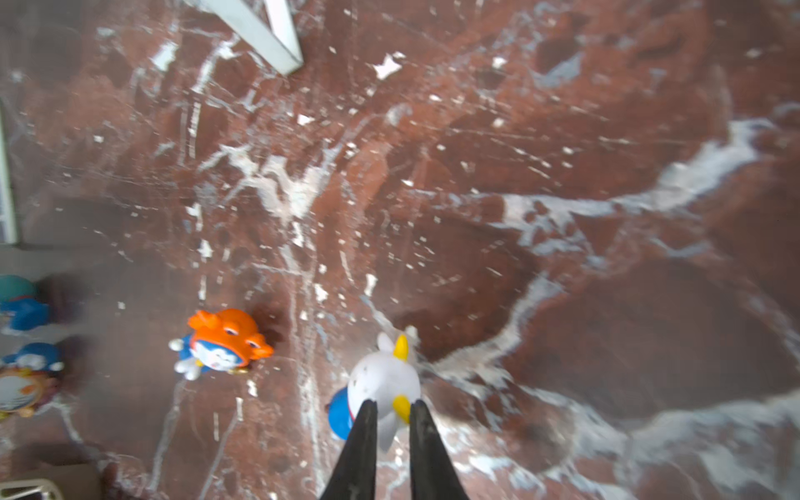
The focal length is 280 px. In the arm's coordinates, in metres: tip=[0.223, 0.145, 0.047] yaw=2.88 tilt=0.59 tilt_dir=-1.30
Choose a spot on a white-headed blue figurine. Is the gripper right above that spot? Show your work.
White-headed blue figurine: at (380, 380)
Spot straight below the gripper: (395, 399)
Offset right in the picture ≈ -0.007 m
Offset up in the picture ≈ 0.005 m
Picture right, in the arm's axes = (cos(yaw), sin(yaw)) = (cos(2.88), sin(2.88)) = (-0.966, 0.259)
Picture up, in the arm's axes = (-sin(yaw), cos(yaw)) = (-0.259, -0.966)
Move = offset right × picture right + offset up × picture up = -0.007 × (-0.966, 0.259) + 0.005 × (-0.259, -0.966) = (0.005, -0.007) m
Target = tip + move = (0.223, 0.145) + (0.005, -0.007) = (0.228, 0.138) m
Distance to move = √(0.005² + (-0.007)²) = 0.009 m
Lined up (within 0.02 m)? 0.009 < 0.02, so yes
